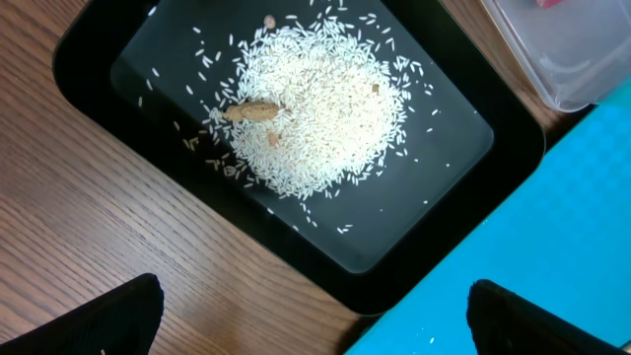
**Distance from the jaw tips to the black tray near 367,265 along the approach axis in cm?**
14.3

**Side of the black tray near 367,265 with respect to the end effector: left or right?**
right

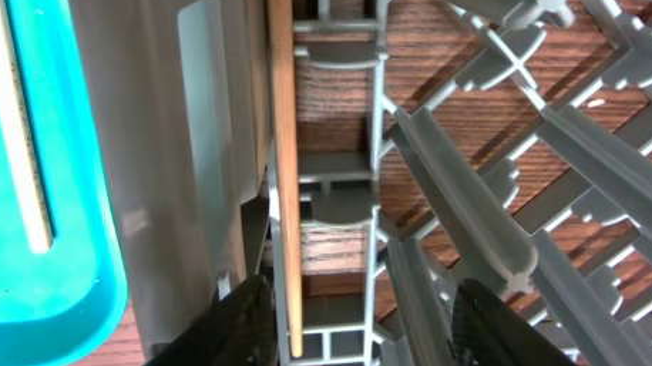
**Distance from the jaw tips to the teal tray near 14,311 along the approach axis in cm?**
6.6

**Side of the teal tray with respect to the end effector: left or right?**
left

